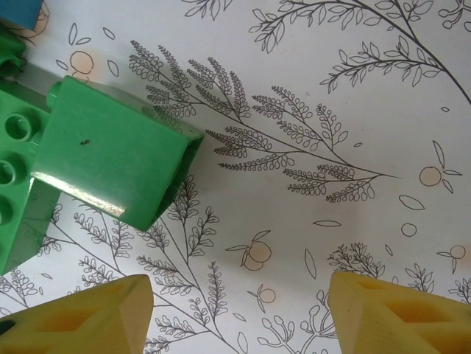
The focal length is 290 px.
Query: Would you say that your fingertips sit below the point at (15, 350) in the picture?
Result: No
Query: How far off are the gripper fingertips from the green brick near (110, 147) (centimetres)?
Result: About 6.0 centimetres
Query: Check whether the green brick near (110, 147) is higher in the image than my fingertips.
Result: Yes
